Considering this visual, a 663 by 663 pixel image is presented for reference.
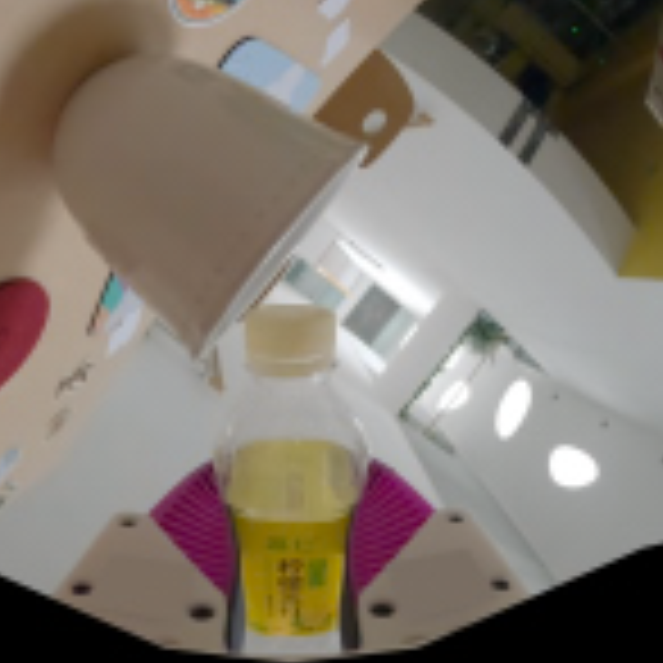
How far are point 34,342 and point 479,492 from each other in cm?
782.4

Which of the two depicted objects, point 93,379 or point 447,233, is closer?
point 93,379

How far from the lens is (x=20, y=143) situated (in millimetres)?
91

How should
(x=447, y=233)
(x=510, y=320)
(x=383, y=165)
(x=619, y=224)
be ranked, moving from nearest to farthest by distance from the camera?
(x=619, y=224) < (x=383, y=165) < (x=447, y=233) < (x=510, y=320)

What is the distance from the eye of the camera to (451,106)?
2998 millimetres

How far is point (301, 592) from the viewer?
117 mm

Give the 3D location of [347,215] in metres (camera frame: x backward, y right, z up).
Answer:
(-7.015, 0.315, 2.092)

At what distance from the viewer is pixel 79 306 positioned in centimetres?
23.4

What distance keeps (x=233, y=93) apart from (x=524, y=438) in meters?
8.318

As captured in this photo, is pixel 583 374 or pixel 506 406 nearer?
pixel 583 374

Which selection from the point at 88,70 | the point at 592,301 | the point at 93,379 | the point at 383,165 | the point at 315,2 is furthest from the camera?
the point at 383,165

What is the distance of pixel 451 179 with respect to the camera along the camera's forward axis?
4.087m

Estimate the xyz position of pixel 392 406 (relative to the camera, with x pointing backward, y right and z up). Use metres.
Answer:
(-7.834, 1.244, -1.503)

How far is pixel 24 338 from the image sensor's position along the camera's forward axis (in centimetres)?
17.8

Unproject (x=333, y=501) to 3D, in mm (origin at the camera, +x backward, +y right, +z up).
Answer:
(-112, 2, -51)

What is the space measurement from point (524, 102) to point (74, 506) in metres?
4.519

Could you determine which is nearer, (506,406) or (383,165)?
(383,165)

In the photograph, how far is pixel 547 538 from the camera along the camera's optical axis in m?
4.945

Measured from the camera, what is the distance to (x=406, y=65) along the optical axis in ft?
9.478

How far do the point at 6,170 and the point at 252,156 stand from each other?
0.092 m

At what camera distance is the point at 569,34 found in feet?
15.459

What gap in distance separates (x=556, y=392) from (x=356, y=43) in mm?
8118

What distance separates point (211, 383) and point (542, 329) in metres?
5.065
